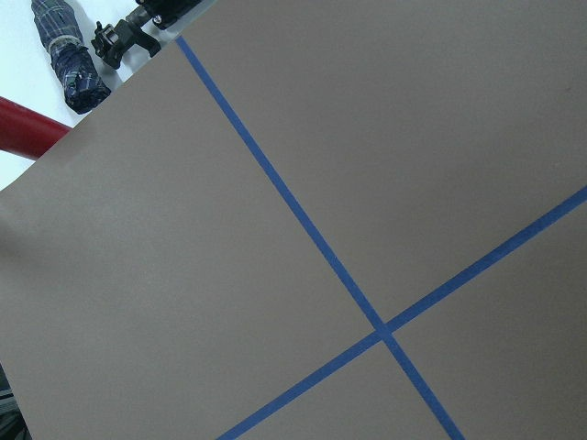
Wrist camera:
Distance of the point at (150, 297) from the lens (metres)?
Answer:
0.463 m
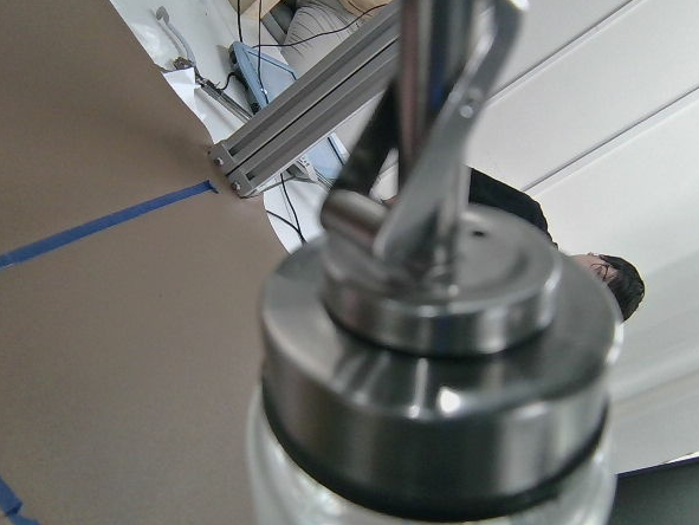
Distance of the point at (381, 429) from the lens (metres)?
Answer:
0.139 m
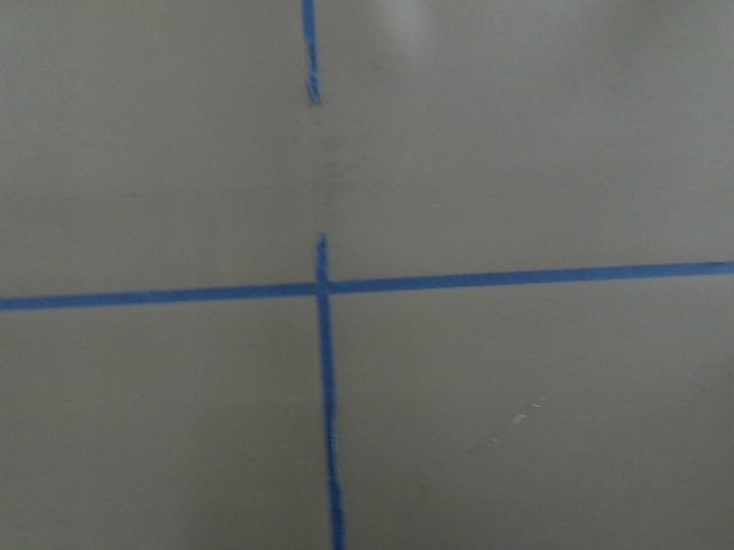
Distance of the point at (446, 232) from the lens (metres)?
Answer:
0.413 m
